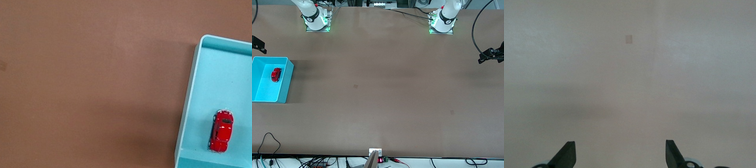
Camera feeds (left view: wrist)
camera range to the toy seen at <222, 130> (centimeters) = 54.3
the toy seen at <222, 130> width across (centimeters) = 4.7
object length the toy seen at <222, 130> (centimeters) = 11.0
